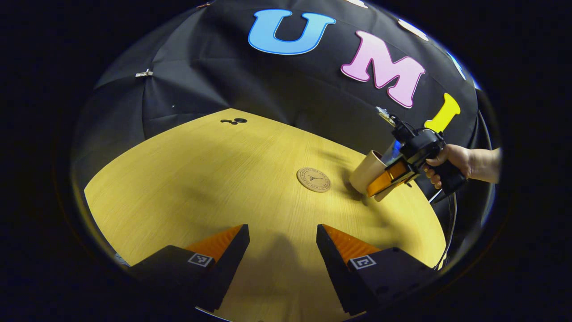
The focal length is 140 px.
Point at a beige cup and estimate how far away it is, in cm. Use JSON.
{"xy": [370, 169], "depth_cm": 28.5}
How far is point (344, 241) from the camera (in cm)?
10.2
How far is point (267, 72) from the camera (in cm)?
46.6
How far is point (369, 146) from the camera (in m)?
0.608
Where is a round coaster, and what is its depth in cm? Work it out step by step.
Location: (314, 180)
Opposite edges: (297, 171), (329, 187)
Apparent size = sqrt((329 - 297)^2 + (187 - 171)^2) = 36 px
True size: about 8.7 cm
Depth = focal length * true size / apparent size = 140 * 8.7 / 36 = 33.8 cm
